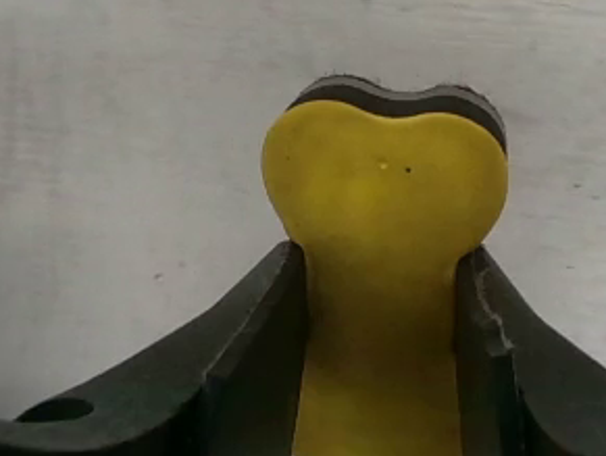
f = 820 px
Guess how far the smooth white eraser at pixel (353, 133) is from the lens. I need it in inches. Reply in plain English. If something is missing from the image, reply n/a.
n/a
